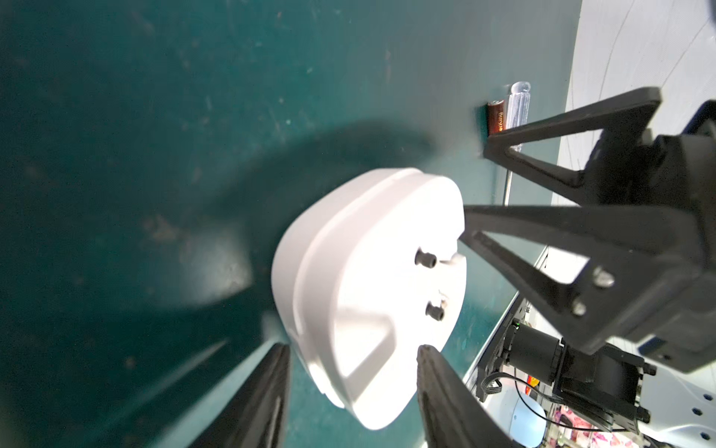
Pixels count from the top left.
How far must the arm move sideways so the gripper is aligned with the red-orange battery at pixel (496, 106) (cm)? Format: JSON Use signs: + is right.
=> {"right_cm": 11.7}
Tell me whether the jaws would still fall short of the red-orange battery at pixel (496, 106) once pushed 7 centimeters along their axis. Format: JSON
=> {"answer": true}
